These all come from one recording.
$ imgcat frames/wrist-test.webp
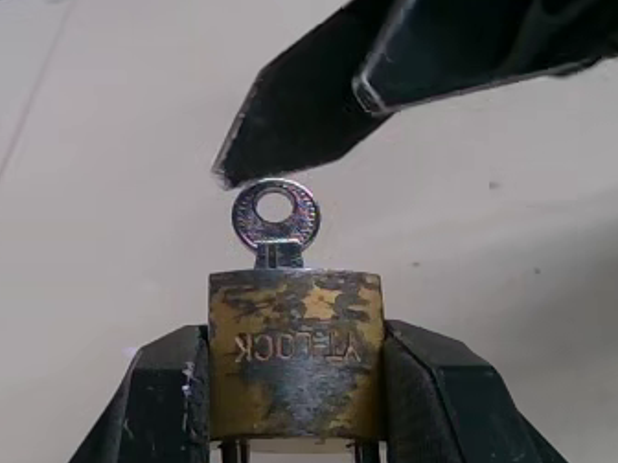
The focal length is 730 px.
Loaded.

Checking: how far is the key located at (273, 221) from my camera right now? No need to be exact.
4 in
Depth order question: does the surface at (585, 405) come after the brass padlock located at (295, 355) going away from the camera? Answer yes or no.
yes
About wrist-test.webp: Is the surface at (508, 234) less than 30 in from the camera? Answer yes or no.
yes
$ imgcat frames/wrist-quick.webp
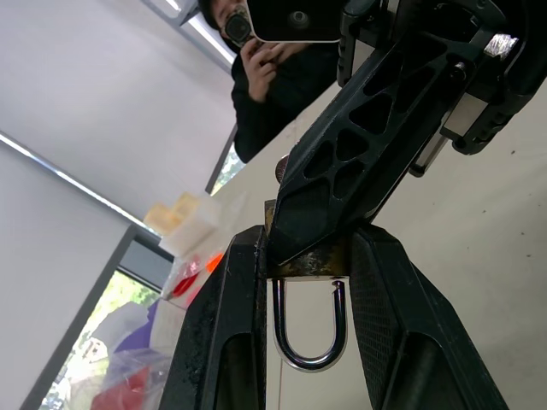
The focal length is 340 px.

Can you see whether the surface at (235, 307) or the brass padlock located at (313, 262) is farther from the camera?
the brass padlock located at (313, 262)
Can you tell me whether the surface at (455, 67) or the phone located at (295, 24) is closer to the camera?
the surface at (455, 67)
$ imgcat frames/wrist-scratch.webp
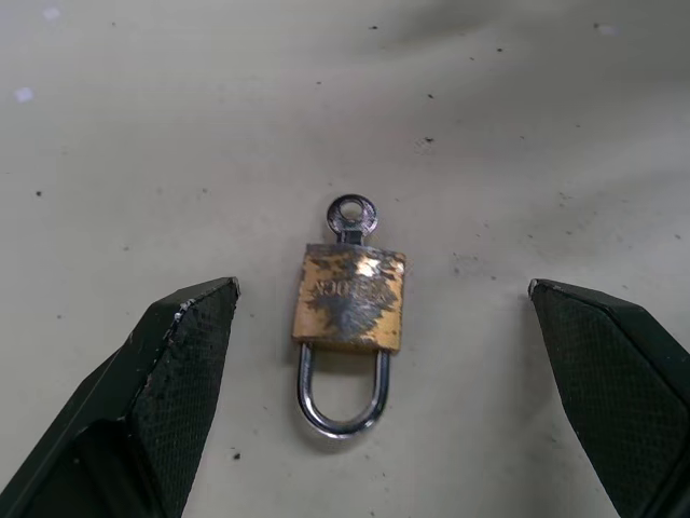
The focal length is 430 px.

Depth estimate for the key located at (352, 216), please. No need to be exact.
4 in
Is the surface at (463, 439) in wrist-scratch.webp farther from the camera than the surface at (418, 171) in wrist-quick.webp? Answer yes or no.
no
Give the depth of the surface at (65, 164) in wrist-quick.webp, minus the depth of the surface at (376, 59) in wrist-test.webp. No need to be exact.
33 in
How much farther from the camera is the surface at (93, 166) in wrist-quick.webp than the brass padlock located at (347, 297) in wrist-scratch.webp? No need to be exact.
35 in
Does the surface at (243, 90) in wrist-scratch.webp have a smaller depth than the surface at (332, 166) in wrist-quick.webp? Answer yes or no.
no
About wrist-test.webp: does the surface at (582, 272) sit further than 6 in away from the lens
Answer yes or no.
yes
